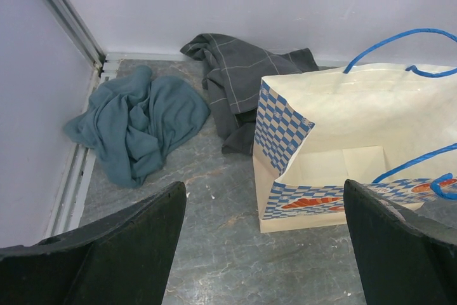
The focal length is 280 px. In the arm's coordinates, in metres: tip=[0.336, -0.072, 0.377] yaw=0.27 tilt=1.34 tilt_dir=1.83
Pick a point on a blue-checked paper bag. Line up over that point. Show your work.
Blue-checked paper bag: pixel (374, 126)
Going straight down, the gripper lands at: (251, 256)
Error right in the picture ≈ 0.196 m
Error up in the picture ≈ 0.186 m
Picture right, in the arm's axes = (cos(yaw), sin(yaw)) = (cos(0.27), sin(0.27)) = (0.964, 0.267)
Picture up, in the arm's axes = (-sin(yaw), cos(yaw)) = (-0.267, 0.964)
Move = error right × picture right + error up × picture up = 0.196 × (0.964, 0.267) + 0.186 × (-0.267, 0.964) = (0.139, 0.232) m
New position = tip + move = (0.336, -0.072) + (0.139, 0.232) = (0.475, 0.160) m
Distance to move = √(0.139² + 0.232²) = 0.270 m
Lined up to begin with (within 0.02 m)? 0.270 ≥ 0.02, so no
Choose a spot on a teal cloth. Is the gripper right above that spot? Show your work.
Teal cloth: pixel (139, 121)
Going straight down, the gripper lands at: (251, 256)
Error right in the picture ≈ -0.203 m
Error up in the picture ≈ 0.216 m
Picture right, in the arm's axes = (cos(yaw), sin(yaw)) = (cos(0.27), sin(0.27)) = (0.964, 0.267)
Picture up, in the arm's axes = (-sin(yaw), cos(yaw)) = (-0.267, 0.964)
Move = error right × picture right + error up × picture up = -0.203 × (0.964, 0.267) + 0.216 × (-0.267, 0.964) = (-0.253, 0.154) m
New position = tip + move = (0.336, -0.072) + (-0.253, 0.154) = (0.083, 0.082) m
Distance to move = √((-0.253)² + 0.154²) = 0.296 m
Lined up (within 0.02 m)? 0.296 ≥ 0.02, so no
